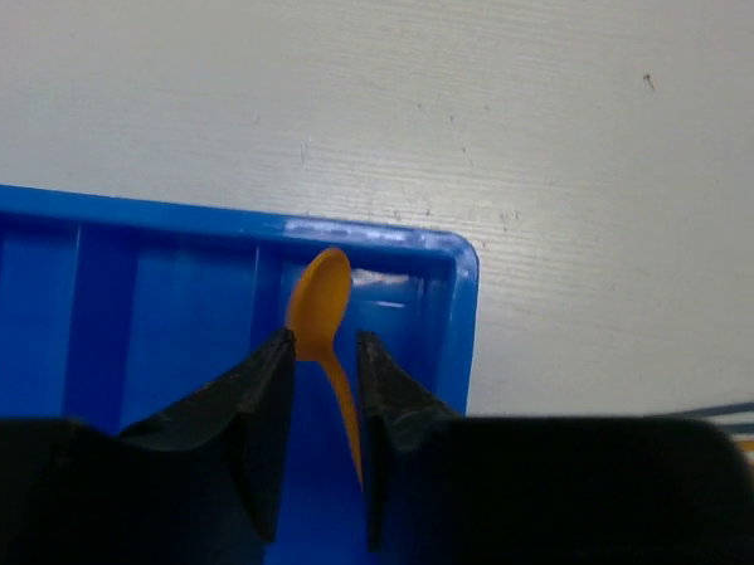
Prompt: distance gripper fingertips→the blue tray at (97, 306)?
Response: It measures 0.142 m.

